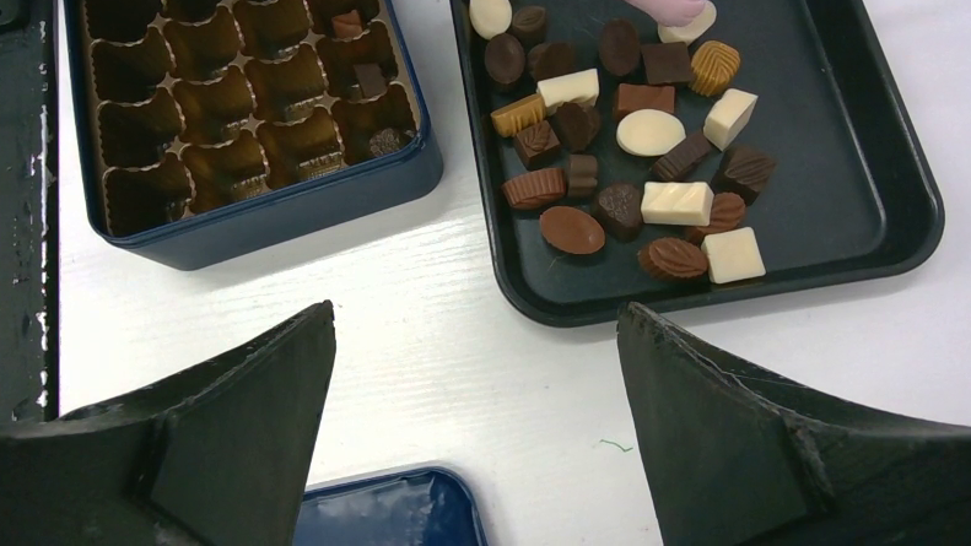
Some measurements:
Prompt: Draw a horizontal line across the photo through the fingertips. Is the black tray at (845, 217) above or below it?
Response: above

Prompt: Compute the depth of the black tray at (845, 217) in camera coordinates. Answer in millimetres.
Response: 304mm

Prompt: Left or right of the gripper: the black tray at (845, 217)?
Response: right

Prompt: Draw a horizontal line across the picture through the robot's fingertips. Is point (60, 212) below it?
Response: no

